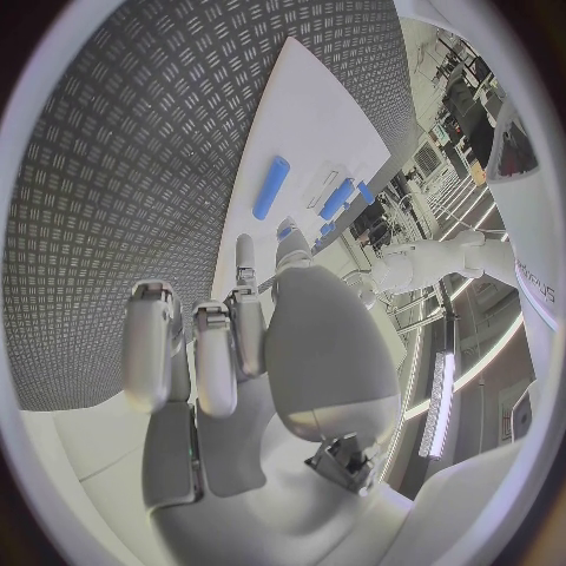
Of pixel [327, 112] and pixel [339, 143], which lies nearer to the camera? pixel [327, 112]
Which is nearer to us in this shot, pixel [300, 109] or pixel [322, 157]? pixel [300, 109]
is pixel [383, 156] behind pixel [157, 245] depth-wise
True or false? True
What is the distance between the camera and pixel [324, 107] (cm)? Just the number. 9.7
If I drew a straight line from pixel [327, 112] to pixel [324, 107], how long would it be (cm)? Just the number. 0.6
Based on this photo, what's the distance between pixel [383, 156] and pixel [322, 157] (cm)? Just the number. 23.6
